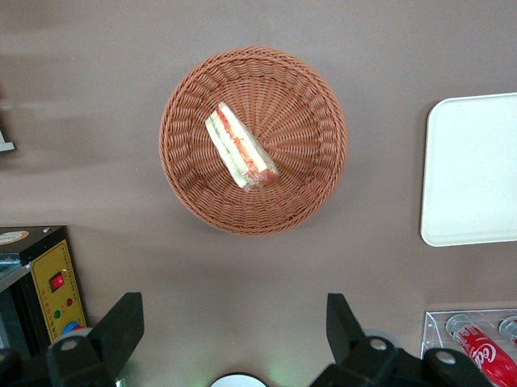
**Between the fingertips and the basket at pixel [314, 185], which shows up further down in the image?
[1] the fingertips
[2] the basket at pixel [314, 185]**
[1] the fingertips

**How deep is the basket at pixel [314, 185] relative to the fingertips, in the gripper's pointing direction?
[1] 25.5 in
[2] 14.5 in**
[2] 14.5 in

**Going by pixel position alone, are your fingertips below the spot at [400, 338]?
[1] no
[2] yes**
[1] no

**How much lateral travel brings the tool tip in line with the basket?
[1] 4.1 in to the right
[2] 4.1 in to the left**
[1] 4.1 in to the right

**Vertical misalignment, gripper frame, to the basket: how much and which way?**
0.5 in up

